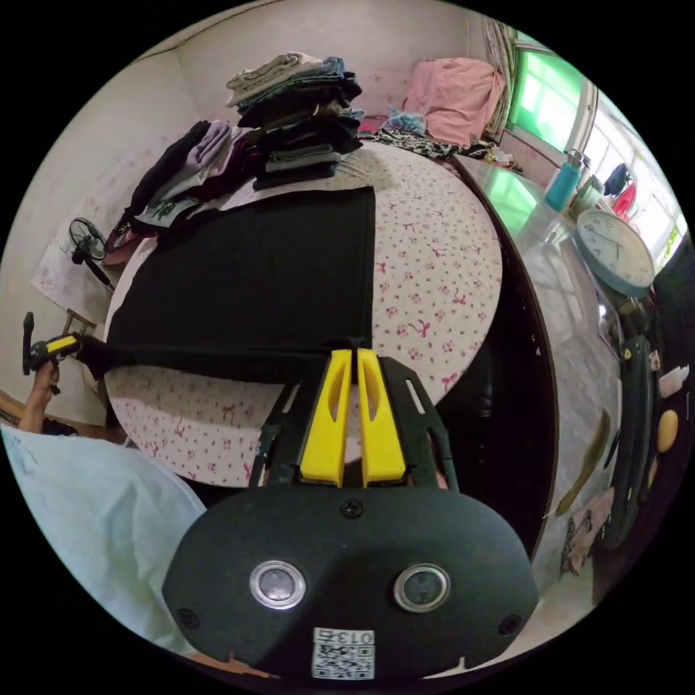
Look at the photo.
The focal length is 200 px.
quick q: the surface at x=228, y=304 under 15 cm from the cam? no
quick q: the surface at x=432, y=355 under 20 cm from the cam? no
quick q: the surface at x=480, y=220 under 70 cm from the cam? yes
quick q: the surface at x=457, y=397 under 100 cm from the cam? yes
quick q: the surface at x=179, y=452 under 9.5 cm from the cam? no
